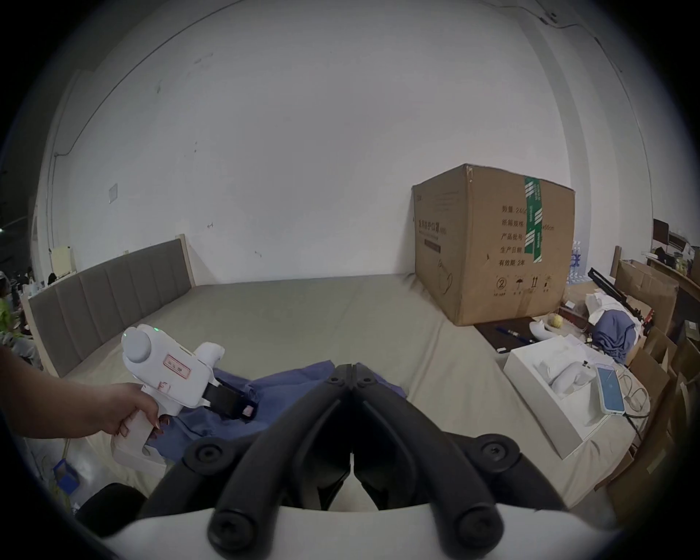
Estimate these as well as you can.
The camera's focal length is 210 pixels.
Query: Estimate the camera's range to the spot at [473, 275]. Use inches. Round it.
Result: Estimated at 21 inches.
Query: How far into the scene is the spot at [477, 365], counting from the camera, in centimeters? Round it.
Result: 42 centimeters from the camera.
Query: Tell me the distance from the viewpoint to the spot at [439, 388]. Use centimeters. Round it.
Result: It's 37 centimeters away.
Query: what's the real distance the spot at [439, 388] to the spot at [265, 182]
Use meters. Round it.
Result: Approximately 1.23 meters.
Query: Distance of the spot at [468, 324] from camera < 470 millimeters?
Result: No.
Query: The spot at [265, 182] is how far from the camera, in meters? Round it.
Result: Roughly 1.04 meters from the viewpoint.
